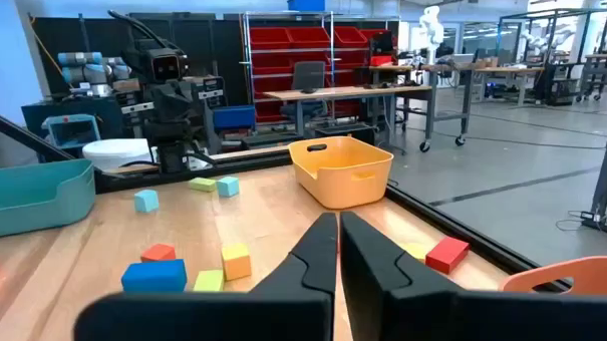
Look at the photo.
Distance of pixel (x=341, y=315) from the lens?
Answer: Looking through the camera, pixel (x=341, y=315) is about 0.33 m away.
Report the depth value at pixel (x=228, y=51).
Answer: The z-distance from the camera to pixel (x=228, y=51) is 4.00 m.
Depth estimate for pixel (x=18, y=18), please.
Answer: Relative to the camera, pixel (x=18, y=18) sits at a depth of 3.72 m.
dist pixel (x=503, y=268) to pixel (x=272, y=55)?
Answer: The vector from pixel (x=503, y=268) to pixel (x=272, y=55) has a length of 3.91 m.
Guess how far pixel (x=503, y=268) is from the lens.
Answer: Pixel (x=503, y=268) lies at roughly 0.38 m from the camera.
